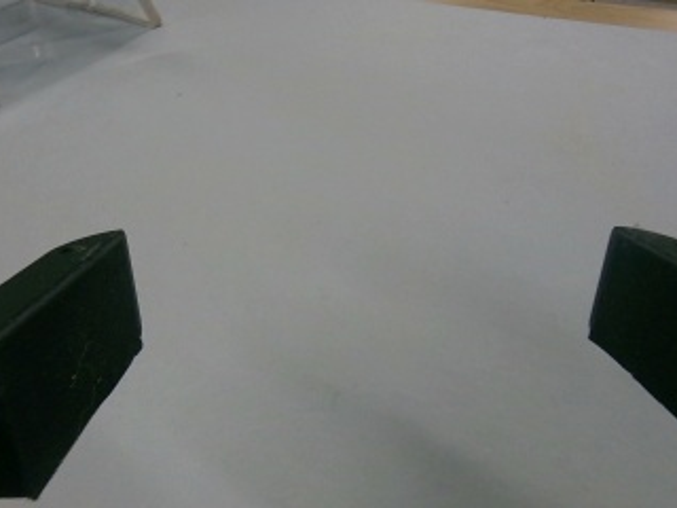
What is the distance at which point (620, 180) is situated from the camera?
216mm

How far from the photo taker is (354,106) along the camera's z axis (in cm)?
27.8

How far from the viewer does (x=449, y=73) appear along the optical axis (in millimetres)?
299

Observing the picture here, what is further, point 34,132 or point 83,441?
point 34,132

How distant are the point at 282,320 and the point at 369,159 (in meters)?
0.107

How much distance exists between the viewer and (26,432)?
0.191 feet

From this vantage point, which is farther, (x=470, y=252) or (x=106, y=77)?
(x=106, y=77)

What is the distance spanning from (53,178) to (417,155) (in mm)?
200

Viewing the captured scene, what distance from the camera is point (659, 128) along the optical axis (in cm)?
24.2

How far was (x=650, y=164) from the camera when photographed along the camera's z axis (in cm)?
22.3

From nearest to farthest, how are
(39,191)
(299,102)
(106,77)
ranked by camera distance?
(39,191) < (299,102) < (106,77)

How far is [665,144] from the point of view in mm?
232

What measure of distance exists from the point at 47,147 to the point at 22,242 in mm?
87

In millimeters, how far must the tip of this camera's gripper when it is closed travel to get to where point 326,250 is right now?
88

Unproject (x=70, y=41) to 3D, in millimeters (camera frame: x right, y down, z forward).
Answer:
(-229, -182, 386)

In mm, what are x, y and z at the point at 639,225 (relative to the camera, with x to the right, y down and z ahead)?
(128, -12, 196)

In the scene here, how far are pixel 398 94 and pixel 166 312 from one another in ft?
0.629

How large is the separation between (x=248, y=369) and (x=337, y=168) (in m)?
0.118

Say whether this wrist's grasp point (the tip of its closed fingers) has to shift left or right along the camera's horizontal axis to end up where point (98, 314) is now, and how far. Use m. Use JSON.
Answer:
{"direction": "left", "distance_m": 0.046}

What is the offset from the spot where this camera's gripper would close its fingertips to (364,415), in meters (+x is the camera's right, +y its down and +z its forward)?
(0.002, 0.044, 0.036)

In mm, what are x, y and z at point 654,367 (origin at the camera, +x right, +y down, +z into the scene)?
(54, 19, 79)

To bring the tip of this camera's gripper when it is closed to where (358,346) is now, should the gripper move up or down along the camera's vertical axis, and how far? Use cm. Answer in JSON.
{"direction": "down", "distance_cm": 2.5}

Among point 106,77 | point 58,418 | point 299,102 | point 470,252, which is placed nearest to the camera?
point 58,418

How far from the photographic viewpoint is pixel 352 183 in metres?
0.229

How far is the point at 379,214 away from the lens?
213 mm

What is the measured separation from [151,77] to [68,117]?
6.4cm
